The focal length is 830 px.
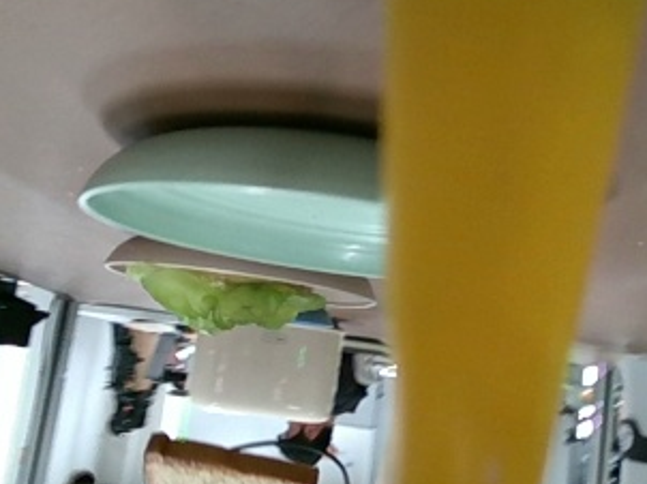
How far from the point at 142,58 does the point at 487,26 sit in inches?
5.25

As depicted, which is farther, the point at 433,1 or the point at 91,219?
the point at 91,219

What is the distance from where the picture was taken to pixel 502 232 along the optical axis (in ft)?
0.407

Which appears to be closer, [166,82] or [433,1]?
[433,1]

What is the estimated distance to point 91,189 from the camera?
0.940 ft

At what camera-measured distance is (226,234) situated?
0.416m

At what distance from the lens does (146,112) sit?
287 millimetres

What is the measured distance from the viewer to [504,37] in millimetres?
122

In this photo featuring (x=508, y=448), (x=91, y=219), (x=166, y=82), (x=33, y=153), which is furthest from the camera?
(x=91, y=219)

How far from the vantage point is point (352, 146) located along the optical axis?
25.0 cm

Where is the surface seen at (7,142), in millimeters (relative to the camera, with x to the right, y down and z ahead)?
(-137, -44, 372)

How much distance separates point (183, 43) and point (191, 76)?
0.080 ft

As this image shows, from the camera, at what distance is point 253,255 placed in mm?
426

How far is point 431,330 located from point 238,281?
471 millimetres

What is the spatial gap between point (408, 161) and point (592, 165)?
0.096 ft

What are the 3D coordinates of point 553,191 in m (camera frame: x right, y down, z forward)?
(0.035, -0.008, 0.124)

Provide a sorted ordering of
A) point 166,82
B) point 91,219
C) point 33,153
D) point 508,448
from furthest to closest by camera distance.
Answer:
point 91,219 → point 33,153 → point 166,82 → point 508,448

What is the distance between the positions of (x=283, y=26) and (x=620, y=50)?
89 millimetres

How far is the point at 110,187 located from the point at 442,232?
17.1 centimetres

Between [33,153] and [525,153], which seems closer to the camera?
[525,153]

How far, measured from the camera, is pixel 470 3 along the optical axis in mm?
124

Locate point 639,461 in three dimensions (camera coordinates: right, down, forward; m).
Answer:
(0.425, 0.296, 1.090)

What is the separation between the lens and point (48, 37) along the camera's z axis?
22.7 centimetres
